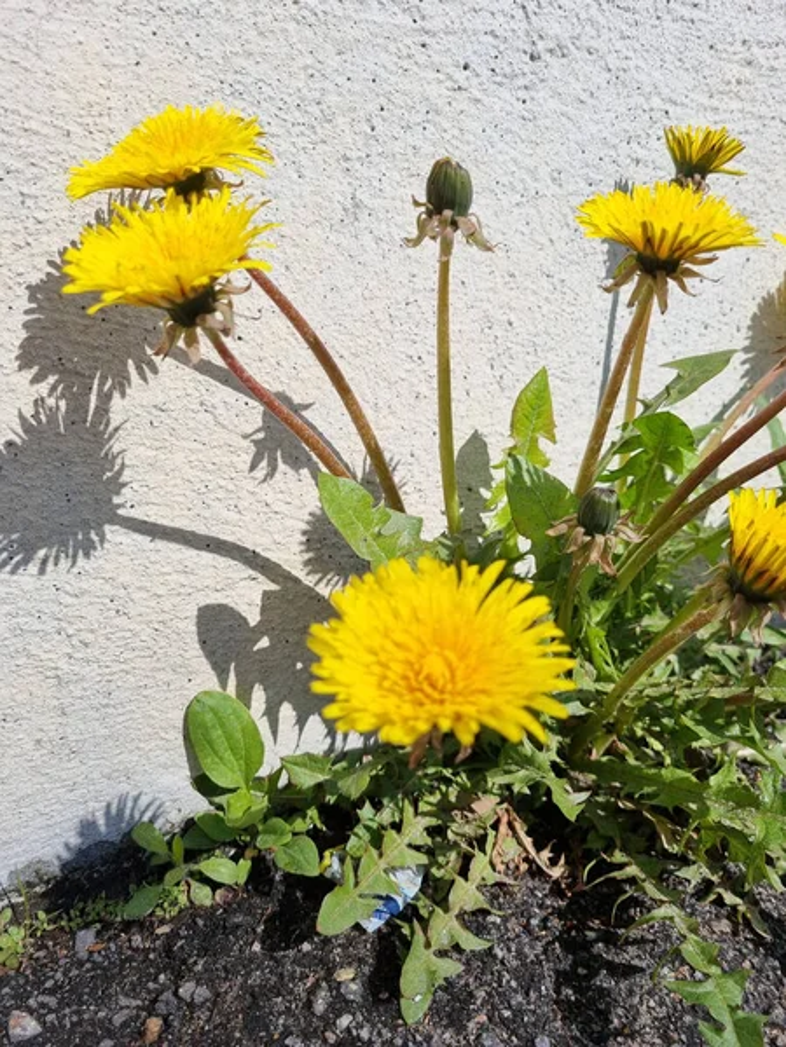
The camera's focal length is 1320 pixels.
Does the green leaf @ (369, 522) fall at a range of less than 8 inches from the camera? no
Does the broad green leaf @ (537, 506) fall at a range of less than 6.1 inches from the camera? no
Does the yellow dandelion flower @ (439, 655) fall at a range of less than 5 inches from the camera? no
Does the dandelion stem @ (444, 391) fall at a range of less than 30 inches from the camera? yes
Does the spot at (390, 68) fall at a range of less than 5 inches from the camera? no
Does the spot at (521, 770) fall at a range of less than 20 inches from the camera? yes
